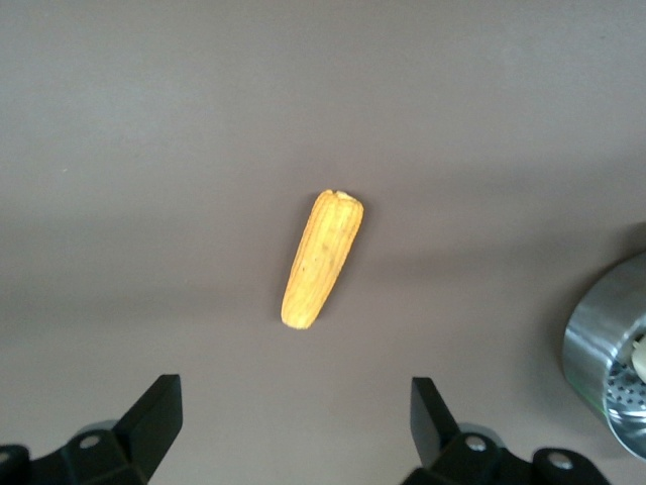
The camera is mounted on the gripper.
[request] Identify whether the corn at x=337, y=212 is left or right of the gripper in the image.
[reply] Right
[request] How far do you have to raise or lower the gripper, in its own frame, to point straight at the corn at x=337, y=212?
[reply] Up: 64 millimetres
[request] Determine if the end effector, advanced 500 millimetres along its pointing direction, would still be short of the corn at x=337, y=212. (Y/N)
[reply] N
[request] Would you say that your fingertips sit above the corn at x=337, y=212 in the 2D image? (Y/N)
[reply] N
